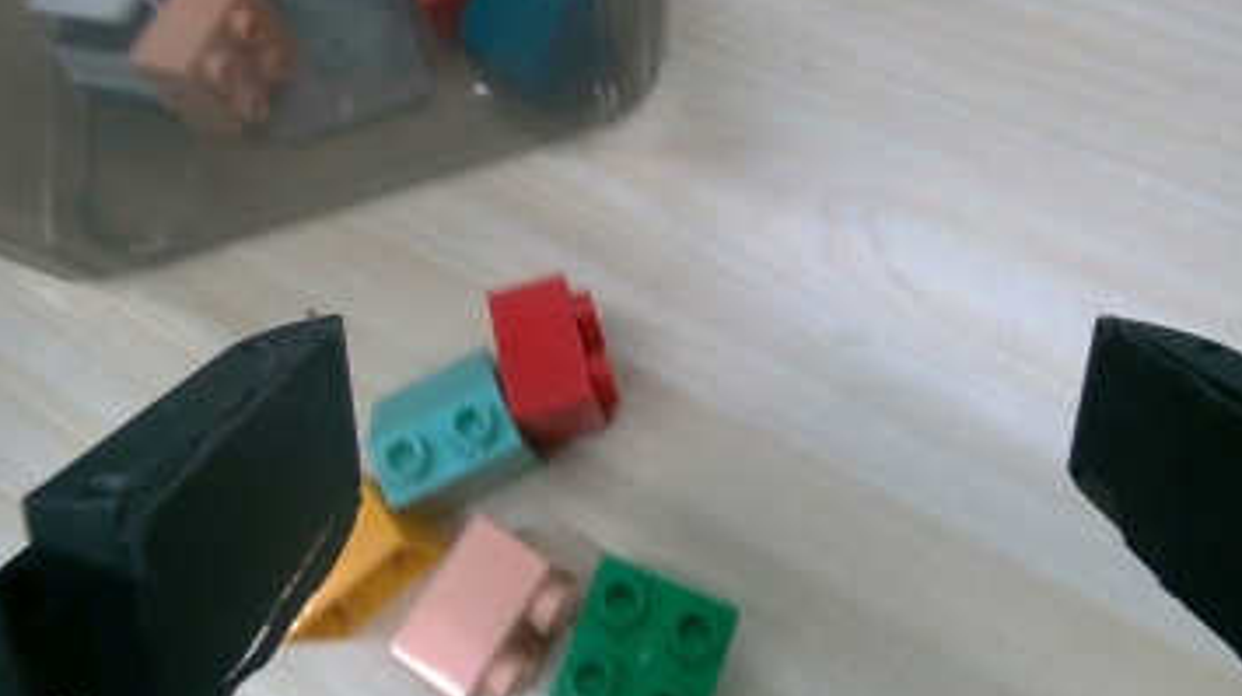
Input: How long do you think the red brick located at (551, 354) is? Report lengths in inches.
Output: Roughly 1.5 inches.
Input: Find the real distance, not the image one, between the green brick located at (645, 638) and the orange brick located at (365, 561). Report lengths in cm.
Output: Roughly 6.1 centimetres.
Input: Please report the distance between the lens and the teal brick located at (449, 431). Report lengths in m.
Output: Roughly 0.167 metres.
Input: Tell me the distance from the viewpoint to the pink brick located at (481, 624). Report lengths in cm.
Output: Roughly 15.1 centimetres.
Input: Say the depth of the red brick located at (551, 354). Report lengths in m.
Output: Roughly 0.173 metres.
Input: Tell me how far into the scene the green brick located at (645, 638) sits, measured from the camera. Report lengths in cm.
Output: Roughly 15.8 centimetres.
